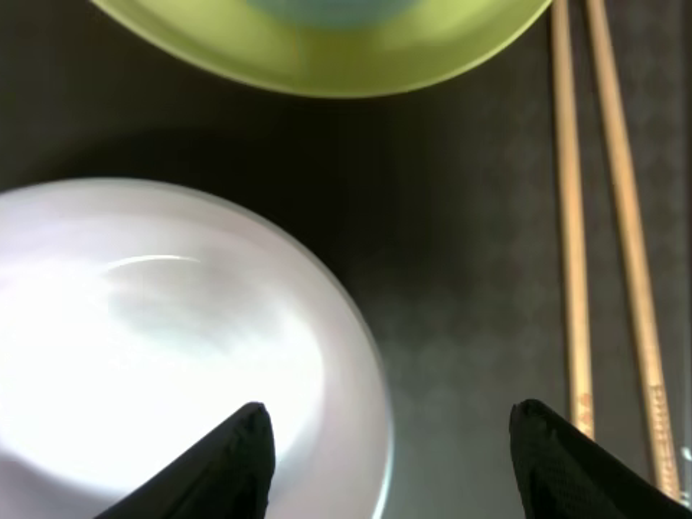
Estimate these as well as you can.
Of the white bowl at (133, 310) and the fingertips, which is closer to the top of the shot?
the white bowl at (133, 310)
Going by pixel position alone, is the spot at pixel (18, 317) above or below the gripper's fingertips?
above
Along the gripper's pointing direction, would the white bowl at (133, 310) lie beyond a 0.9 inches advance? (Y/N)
Y
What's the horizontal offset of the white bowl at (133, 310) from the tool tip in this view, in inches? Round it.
left by 3
